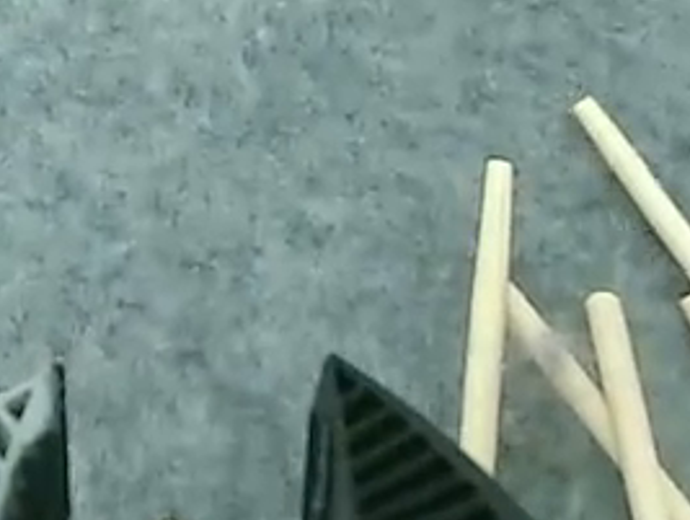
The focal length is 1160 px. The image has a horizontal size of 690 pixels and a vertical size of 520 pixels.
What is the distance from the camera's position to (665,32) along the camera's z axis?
22.9 centimetres

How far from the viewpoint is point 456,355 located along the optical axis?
204 millimetres

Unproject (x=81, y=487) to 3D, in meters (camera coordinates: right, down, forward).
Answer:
(-0.042, 0.036, 0.183)

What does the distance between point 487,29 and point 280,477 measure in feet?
0.30

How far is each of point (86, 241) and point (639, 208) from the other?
0.326 ft

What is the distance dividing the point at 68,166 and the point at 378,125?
0.06 meters

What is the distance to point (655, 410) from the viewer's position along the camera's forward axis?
21.0 centimetres

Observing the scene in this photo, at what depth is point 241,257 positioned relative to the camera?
20.0 cm

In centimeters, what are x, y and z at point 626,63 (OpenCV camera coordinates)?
(5.2, -3.7, 22.5)

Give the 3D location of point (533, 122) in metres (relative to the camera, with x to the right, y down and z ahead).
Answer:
(0.034, -0.025, 0.219)

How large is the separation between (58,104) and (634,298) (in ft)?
0.35

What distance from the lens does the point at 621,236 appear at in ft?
0.71

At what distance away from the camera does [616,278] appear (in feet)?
0.70

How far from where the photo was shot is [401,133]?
0.21 m

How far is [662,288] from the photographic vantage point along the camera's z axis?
21.6 cm

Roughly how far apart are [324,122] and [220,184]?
2.3cm

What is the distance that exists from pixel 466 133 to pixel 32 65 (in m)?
0.08

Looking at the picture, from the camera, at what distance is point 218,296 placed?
0.647ft
